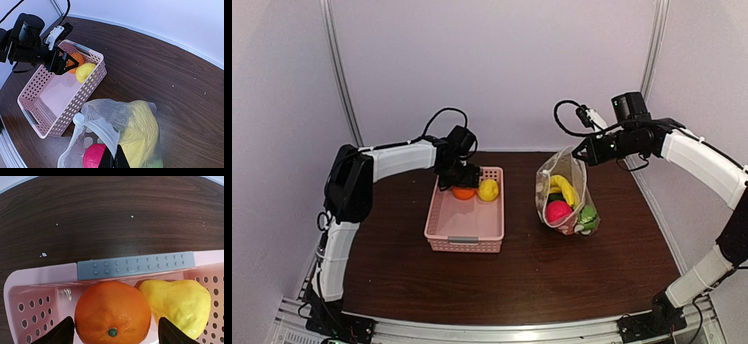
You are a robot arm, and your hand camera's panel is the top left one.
nearest pick (the point at <186, 67>, the point at <196, 11>):
the point at <196, 11>
measured distance the point at <196, 11> to the point at <186, 67>:
18.7 centimetres
camera-to-point at <34, 90> distance:
41.0 centimetres
the point at <19, 164> z distance from camera:
32.8 centimetres
camera-nearest of the point at <212, 74> and the point at <189, 42>:
the point at <212, 74>
